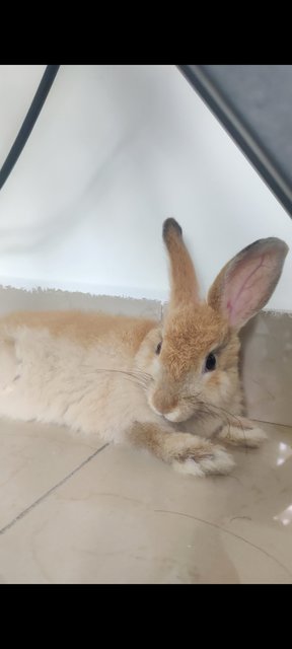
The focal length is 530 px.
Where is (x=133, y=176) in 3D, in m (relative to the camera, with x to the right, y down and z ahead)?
(-0.02, -0.22, 0.79)

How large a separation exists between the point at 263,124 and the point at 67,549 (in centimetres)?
44

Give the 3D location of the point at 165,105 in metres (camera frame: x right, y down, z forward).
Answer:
(0.03, -0.31, 0.75)

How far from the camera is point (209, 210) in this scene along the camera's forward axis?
0.76 metres

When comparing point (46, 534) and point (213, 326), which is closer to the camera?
point (46, 534)

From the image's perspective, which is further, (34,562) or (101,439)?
(101,439)

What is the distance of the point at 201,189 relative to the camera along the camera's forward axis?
755 mm

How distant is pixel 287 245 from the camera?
0.69m

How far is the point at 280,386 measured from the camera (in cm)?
79

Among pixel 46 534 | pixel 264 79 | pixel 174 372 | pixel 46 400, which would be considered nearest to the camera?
pixel 264 79

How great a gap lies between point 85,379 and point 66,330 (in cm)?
8

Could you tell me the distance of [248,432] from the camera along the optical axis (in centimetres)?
75

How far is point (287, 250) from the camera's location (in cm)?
68

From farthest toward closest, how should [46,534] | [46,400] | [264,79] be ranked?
[46,400]
[46,534]
[264,79]

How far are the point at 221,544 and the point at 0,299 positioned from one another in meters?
0.58

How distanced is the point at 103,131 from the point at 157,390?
41cm

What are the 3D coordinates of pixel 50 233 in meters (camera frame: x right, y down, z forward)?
(-0.16, -0.15, 0.89)

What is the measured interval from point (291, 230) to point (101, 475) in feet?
1.35

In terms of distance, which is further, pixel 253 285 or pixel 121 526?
pixel 253 285

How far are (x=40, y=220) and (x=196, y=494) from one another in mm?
517

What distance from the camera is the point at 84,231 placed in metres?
0.85

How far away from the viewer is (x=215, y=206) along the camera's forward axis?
2.47ft

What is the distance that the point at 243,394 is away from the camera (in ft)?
2.59
